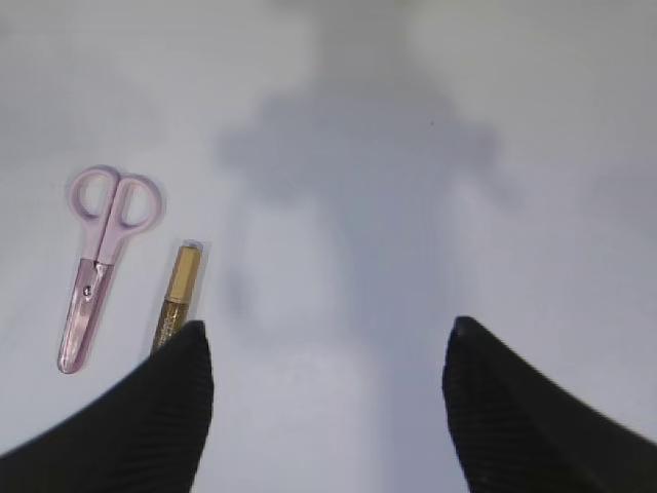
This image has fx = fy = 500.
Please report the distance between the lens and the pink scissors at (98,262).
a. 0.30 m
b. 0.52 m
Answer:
a
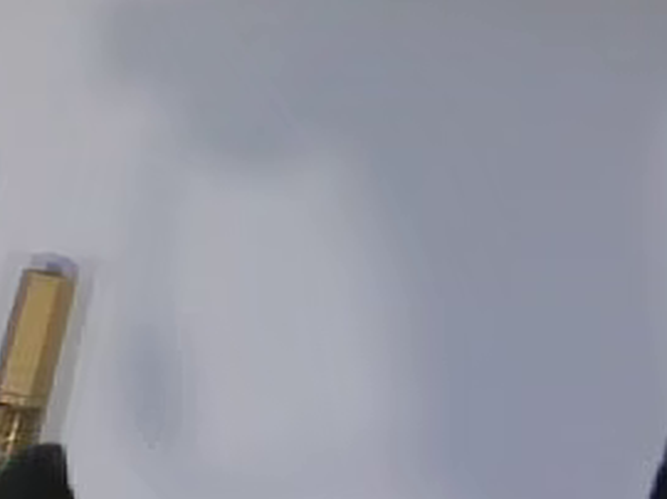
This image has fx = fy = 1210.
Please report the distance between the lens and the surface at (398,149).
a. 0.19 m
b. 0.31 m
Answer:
b
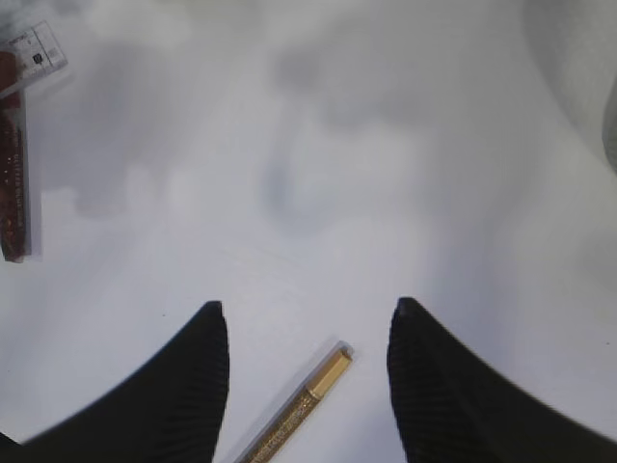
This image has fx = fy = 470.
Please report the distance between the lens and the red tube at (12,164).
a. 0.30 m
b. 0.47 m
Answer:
a
